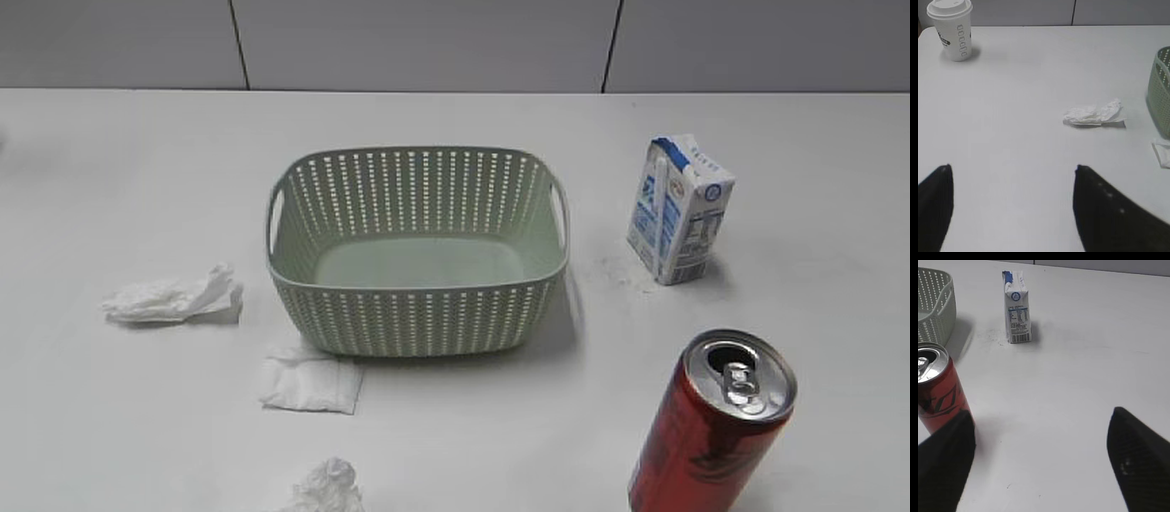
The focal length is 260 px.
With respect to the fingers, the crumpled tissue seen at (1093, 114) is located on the right.
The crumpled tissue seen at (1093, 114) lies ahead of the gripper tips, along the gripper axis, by 13.2 inches.
